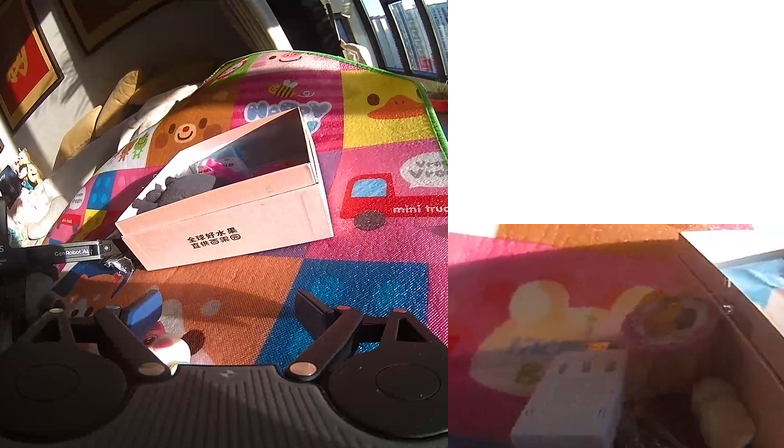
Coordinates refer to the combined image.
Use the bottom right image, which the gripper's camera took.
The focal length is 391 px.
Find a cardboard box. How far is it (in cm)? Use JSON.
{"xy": [766, 352], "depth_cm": 16.2}
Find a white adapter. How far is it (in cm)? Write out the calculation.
Position in the image: (571, 417)
Edges: (527, 403), (622, 406)
Apparent span = √((622 - 527)² + (406 - 403)²) = 95 px
Actual span ≈ 4.6 cm
Distance from the camera = focal length × actual span / apparent span = 391 × 4.6 / 95 = 18.9 cm
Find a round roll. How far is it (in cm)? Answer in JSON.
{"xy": [672, 326], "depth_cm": 20.5}
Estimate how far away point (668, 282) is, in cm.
31.3
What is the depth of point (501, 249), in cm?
32.8
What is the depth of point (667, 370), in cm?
20.4
